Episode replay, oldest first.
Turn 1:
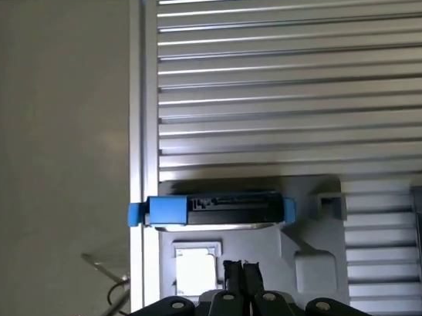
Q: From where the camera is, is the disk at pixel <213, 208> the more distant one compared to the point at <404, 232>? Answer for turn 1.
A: Nope
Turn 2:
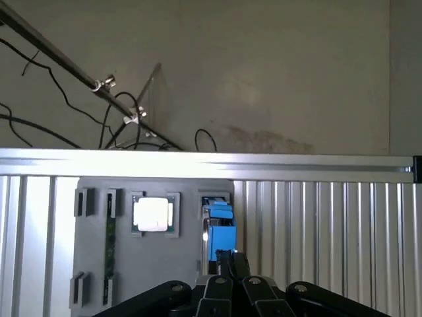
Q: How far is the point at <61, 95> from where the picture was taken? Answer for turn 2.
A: 3.9 feet
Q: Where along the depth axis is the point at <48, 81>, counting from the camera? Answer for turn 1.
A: 4.4 feet
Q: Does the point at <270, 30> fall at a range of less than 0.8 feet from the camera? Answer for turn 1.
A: Nope
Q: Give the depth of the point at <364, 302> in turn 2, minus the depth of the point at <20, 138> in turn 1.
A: -3.1 feet
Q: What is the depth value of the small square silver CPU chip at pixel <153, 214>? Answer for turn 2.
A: 1.1 feet
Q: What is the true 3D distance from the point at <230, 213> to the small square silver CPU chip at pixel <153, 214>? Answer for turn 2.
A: 0.5 feet
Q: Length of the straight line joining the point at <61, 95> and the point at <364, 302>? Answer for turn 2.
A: 4.4 feet
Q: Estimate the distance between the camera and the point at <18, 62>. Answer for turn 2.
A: 4.0 feet
